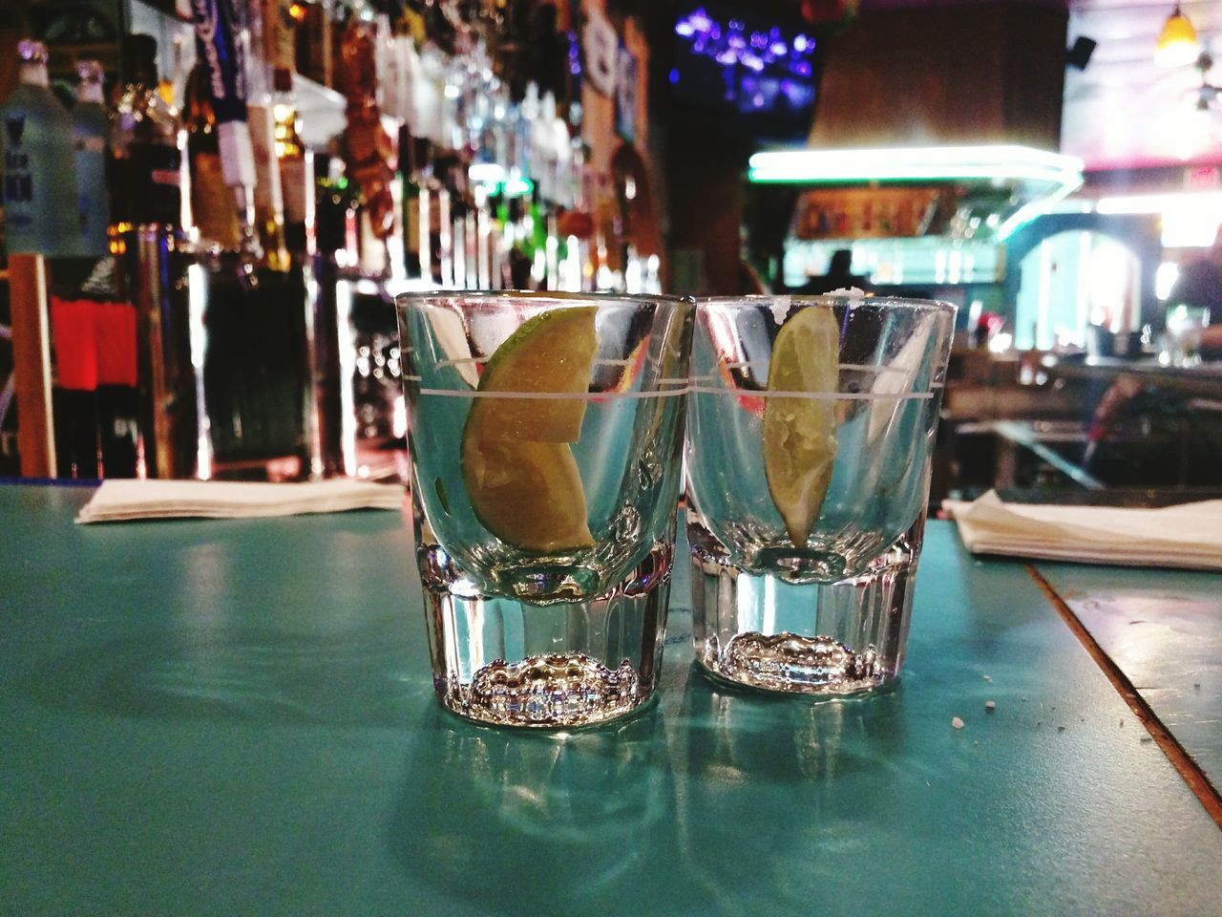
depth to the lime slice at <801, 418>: 28.5 cm
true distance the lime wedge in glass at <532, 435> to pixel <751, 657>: 6.6 cm
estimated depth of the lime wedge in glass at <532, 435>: 26.7 cm
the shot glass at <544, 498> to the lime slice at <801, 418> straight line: 5.3 cm
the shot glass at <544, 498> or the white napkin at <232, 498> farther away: the white napkin
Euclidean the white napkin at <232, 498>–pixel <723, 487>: 23.9 cm
